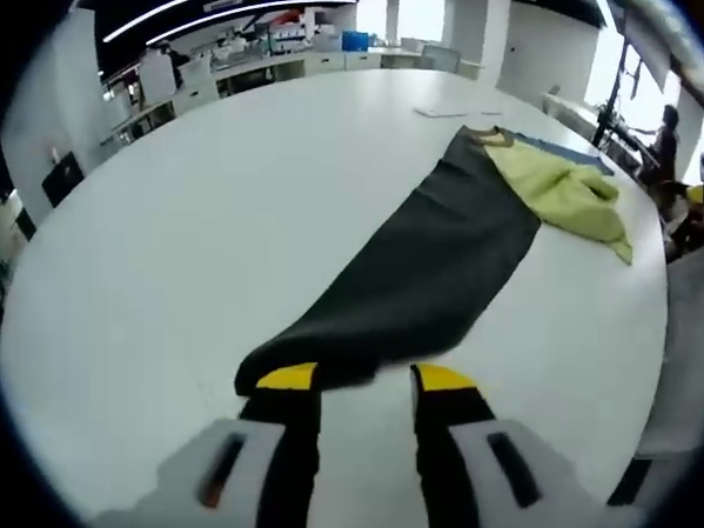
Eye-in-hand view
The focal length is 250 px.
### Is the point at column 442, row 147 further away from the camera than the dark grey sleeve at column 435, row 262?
Yes.

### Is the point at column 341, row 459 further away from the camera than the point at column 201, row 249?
No.

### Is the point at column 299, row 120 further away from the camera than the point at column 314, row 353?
Yes.

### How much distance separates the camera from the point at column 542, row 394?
About 4.7in.

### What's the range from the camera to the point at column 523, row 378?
About 5.1in.

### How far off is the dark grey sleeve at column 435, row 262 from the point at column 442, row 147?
About 8.9in.

